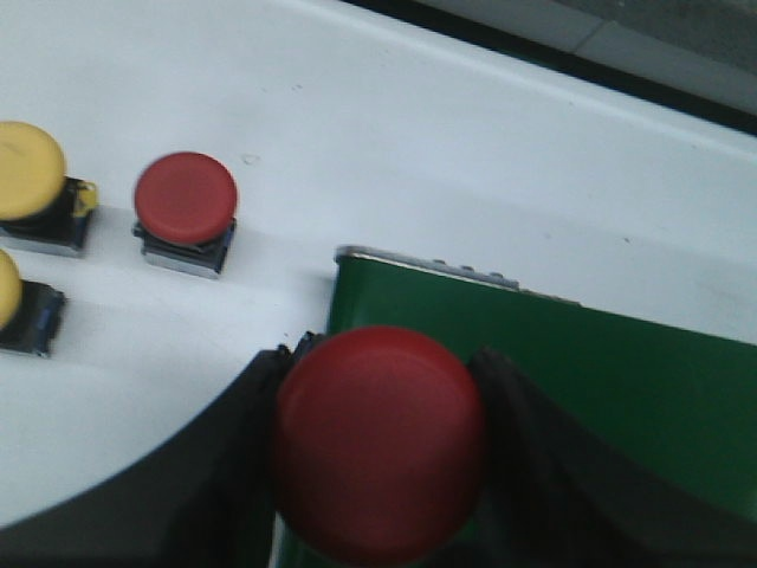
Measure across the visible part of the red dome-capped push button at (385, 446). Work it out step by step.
Real size ≈ 3.7 cm
Opposite edges: (272, 446), (484, 446)
Size in pixels = 484 - 272 = 212 px
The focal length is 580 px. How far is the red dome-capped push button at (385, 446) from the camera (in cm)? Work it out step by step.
Depth = focal length × real size / size in pixels = 580 × 3.7 / 212 = 10.1 cm
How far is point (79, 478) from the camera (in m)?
0.26
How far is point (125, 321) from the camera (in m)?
0.28
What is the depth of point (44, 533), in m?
0.06
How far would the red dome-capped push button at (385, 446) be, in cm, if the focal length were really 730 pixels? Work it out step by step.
Depth = focal length × real size / size in pixels = 730 × 3.7 / 212 = 12.7 cm
